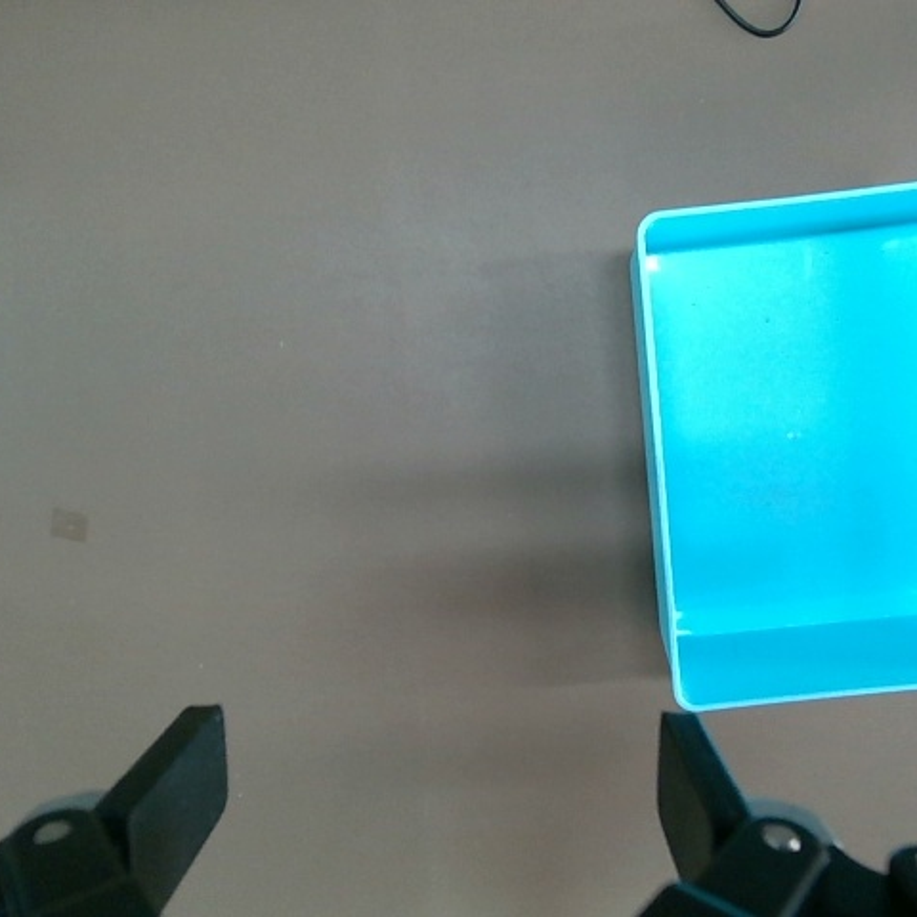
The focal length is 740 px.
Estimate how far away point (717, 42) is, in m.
0.520
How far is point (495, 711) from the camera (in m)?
0.591
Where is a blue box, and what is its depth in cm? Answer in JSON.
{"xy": [843, 348], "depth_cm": 54.5}
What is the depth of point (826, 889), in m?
0.098
